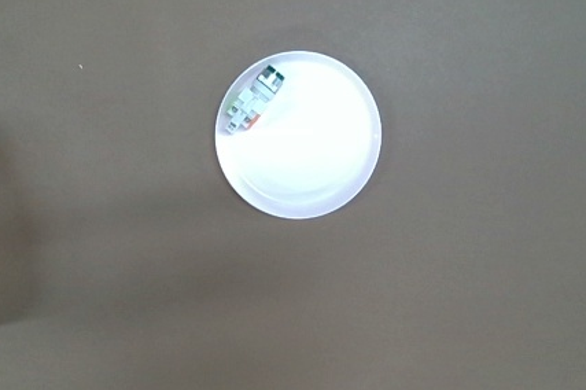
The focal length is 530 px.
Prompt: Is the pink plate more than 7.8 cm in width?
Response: yes

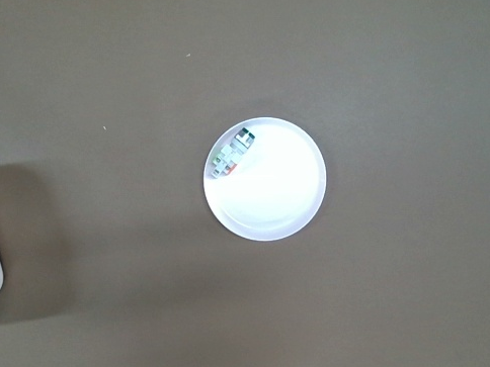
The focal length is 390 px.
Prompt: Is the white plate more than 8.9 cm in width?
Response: yes

